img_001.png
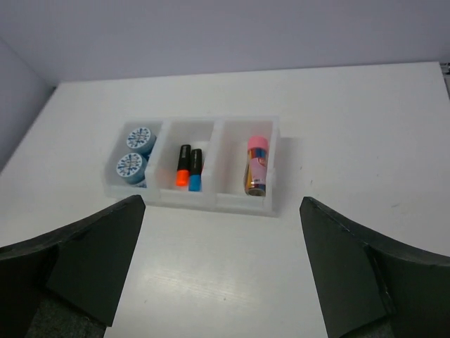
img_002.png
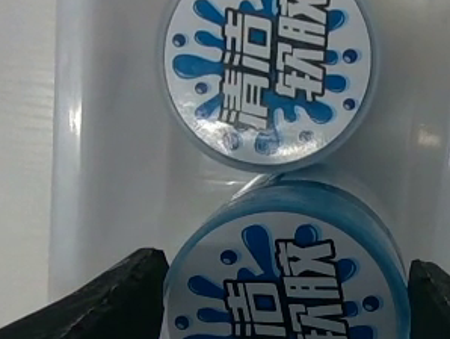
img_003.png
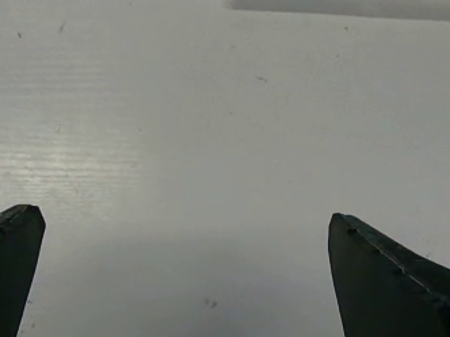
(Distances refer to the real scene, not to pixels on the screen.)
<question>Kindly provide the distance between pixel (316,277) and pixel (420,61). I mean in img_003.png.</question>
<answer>18.2 cm.</answer>
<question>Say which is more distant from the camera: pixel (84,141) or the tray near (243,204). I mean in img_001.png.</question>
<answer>Pixel (84,141).</answer>
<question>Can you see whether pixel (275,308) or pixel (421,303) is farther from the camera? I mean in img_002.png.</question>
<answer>Pixel (275,308).</answer>
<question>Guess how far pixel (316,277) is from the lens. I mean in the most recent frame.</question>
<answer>37.7 cm.</answer>
